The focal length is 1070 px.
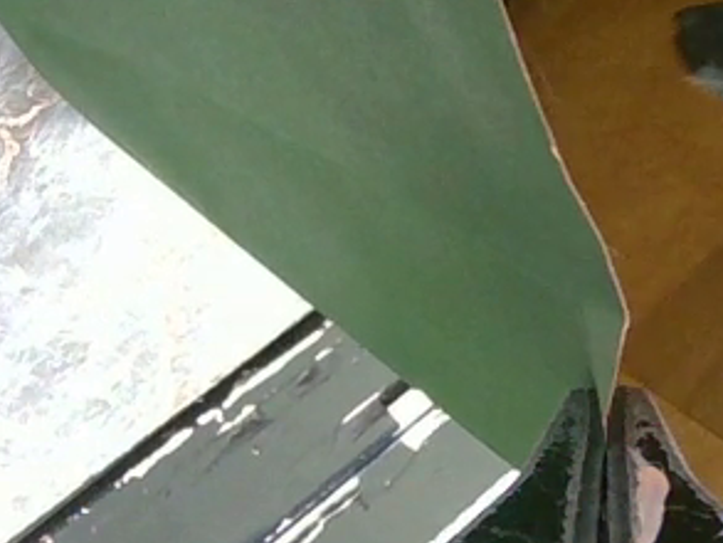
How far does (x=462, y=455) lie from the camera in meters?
0.453

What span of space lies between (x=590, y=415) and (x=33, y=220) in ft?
0.869

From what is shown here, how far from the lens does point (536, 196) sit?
118 millimetres

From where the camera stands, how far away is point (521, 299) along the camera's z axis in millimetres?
141

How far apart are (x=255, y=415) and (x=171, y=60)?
226 mm

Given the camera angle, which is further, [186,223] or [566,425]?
[186,223]

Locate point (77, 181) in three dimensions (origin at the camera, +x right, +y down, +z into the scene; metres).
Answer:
(-0.084, -0.028, 0.356)

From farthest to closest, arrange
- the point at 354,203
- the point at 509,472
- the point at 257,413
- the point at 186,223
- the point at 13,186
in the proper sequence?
the point at 509,472, the point at 257,413, the point at 186,223, the point at 13,186, the point at 354,203

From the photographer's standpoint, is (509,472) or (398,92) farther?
(509,472)

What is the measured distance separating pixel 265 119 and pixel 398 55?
5.9 centimetres

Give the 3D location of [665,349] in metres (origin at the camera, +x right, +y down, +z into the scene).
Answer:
(0.050, 0.013, 0.171)

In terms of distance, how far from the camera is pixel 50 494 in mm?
383

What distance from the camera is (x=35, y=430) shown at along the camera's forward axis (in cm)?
37.4

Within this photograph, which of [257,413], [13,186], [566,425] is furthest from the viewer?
[257,413]

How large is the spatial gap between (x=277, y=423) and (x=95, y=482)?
0.063m

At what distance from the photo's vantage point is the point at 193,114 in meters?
0.212

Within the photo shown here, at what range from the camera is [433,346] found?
0.185 meters

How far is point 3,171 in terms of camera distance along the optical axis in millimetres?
347

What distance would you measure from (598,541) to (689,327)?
0.088 metres

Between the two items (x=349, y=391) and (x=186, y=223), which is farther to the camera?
(x=349, y=391)

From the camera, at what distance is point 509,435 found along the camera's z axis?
182 millimetres

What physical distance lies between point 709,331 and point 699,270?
1.5cm

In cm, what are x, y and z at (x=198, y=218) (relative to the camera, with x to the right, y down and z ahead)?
(-5.1, -1.8, 37.8)
